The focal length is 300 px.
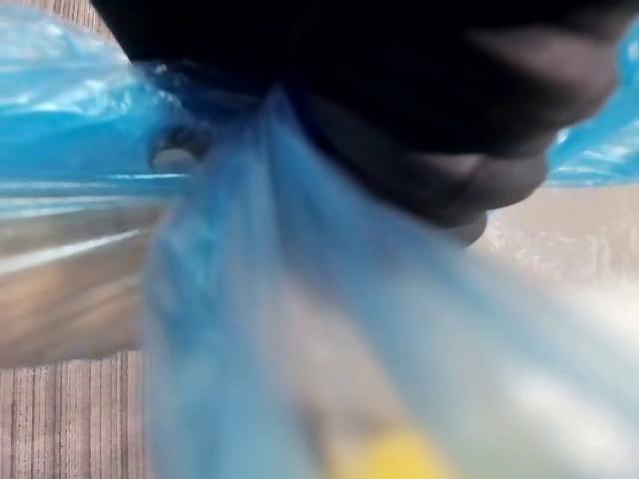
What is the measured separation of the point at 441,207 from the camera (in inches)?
2.79

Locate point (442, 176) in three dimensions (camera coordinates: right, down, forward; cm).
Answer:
(2.5, -1.6, 6.5)

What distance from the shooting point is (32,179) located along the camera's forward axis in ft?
0.346

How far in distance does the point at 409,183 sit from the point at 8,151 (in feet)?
0.439

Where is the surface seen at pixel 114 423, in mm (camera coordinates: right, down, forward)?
(-357, 292, 507)

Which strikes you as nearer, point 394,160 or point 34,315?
point 394,160

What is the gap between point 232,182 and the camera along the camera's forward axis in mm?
99

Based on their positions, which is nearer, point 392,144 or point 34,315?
point 392,144

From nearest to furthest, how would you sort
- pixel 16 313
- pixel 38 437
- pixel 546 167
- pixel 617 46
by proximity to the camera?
pixel 617 46
pixel 546 167
pixel 16 313
pixel 38 437

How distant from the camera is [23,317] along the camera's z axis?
0.368 ft

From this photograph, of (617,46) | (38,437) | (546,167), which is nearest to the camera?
(617,46)

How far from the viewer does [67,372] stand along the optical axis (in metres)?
0.482

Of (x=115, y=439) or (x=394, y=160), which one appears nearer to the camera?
(x=394, y=160)

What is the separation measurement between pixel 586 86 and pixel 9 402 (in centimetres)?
68.3

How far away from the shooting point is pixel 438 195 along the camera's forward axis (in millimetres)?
68

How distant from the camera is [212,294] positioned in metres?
0.127

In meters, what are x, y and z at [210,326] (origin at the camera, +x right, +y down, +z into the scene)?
(-0.053, 0.035, 0.138)

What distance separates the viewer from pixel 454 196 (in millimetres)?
67

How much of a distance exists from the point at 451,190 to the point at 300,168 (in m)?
0.041

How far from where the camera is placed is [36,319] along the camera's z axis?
0.115m

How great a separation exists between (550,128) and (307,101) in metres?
0.048

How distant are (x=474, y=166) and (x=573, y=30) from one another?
0.025 meters

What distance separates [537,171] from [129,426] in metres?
0.675
